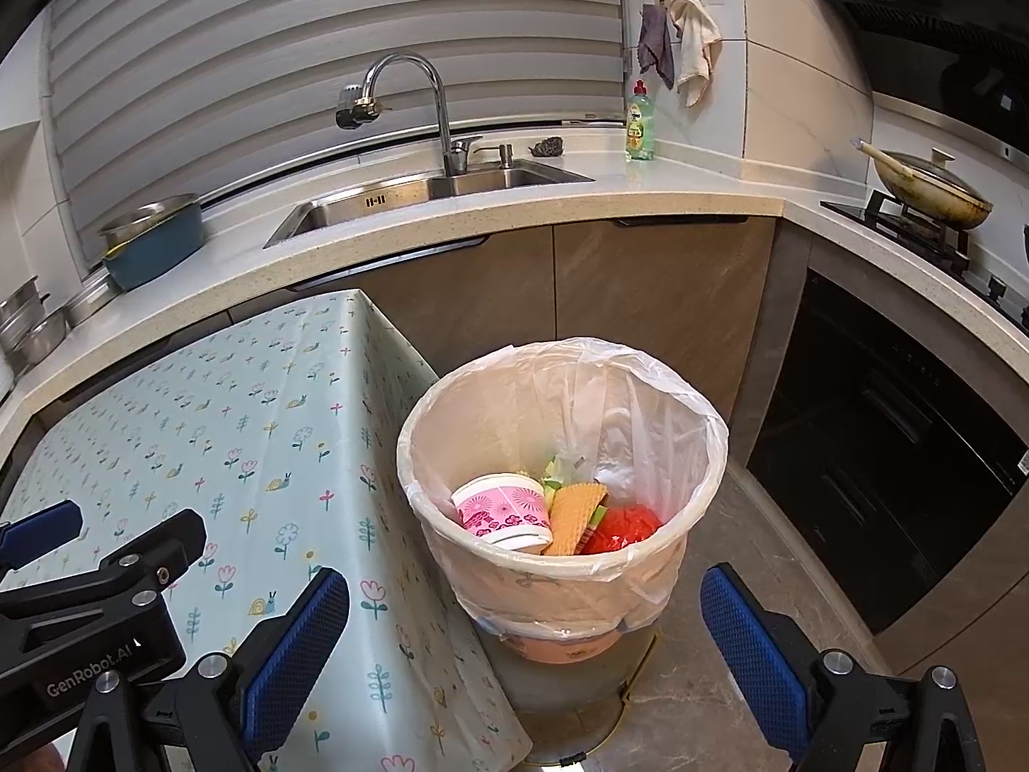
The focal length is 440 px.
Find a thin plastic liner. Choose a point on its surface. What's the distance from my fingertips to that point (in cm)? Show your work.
Where the fingertips would meet: at (529, 571), depth ≈ 12.9 cm
Thin plastic liner: at (672, 428), depth ≈ 38.0 cm
Forward = object depth - fingertip depth = 38.0 - 12.9 = 25.1 cm
Right of the fingertips ≈ 13.1 cm
Down from the fingertips ≈ -5.6 cm
Straight-line distance = √(forward² + right² + down²) = √(25.1² + 13.1² + (-5.6)²) = 28.9 cm
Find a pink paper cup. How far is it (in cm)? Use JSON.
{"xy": [506, 517], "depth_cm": 37.4}
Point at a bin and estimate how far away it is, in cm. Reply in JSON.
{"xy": [559, 577], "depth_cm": 24.4}
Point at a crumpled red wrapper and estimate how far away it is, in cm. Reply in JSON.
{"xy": [623, 528], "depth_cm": 38.2}
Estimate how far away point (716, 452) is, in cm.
30.0
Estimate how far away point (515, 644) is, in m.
0.404
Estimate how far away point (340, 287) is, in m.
0.550
